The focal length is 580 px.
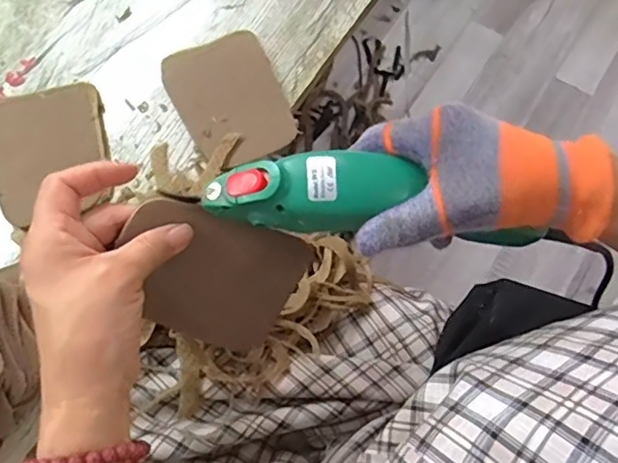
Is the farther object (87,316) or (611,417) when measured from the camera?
(87,316)

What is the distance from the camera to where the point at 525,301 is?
0.524 m

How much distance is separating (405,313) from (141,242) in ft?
0.862

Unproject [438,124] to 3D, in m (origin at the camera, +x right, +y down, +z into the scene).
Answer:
(0.070, -0.057, 0.314)

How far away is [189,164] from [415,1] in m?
0.900

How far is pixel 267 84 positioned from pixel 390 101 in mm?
672

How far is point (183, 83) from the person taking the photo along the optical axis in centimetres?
50.8

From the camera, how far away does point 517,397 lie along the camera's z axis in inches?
10.36

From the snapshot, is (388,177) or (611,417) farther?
(388,177)

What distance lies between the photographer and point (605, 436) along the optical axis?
22.9cm

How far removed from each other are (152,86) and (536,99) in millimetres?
887

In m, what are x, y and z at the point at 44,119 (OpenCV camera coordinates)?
(-0.223, -0.094, 0.491)

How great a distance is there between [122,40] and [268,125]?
0.164 meters

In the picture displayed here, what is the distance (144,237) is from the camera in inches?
12.72

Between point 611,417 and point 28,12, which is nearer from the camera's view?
point 611,417

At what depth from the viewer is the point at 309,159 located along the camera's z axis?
31.9 centimetres

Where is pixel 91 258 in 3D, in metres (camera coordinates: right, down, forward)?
(-0.113, 0.014, 0.303)

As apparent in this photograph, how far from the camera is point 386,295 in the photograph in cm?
51.7

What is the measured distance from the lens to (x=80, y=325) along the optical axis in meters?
0.281

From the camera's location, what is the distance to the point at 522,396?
26.3cm

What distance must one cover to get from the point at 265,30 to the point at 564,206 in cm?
33.1

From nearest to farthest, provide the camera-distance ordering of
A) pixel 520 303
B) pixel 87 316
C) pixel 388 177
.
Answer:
pixel 87 316
pixel 388 177
pixel 520 303

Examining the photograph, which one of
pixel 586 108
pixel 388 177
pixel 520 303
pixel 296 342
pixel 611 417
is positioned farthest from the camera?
pixel 586 108
